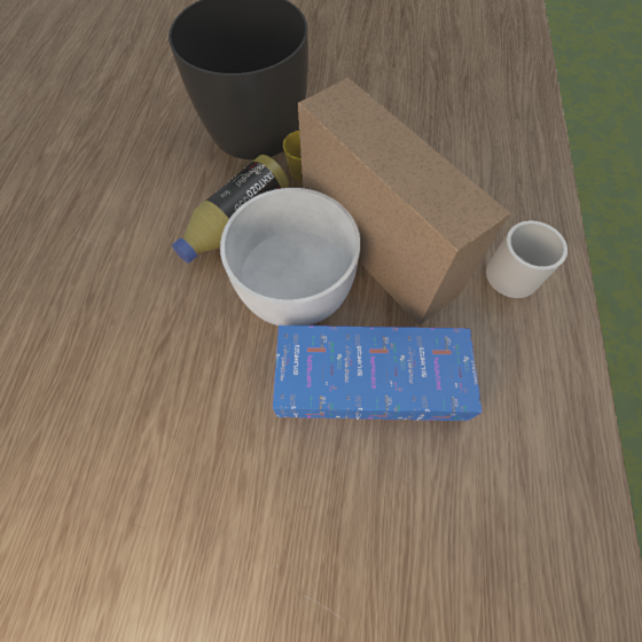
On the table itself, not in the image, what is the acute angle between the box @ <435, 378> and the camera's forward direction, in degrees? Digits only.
88
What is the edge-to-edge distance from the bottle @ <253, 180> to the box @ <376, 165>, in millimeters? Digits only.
20
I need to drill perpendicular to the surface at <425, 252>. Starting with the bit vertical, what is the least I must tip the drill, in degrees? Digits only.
90
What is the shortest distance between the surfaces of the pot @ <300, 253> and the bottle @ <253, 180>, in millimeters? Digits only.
11
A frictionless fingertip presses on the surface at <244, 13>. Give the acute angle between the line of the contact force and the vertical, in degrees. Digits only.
89
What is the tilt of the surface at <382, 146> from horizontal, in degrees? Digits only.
0
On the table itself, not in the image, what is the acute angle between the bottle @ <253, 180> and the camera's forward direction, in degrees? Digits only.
41
